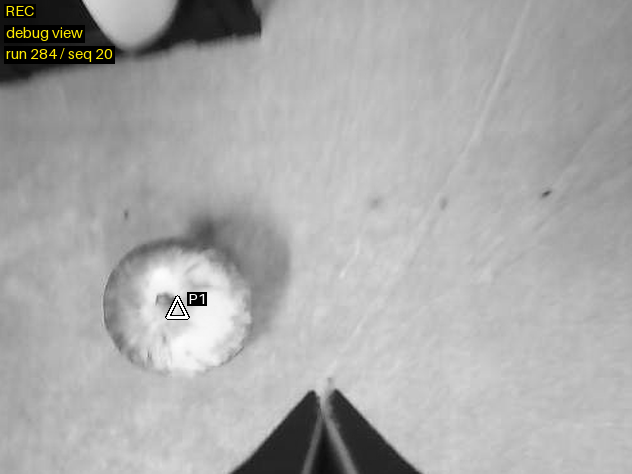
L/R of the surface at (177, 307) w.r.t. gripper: left
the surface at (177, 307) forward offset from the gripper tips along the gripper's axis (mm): 155
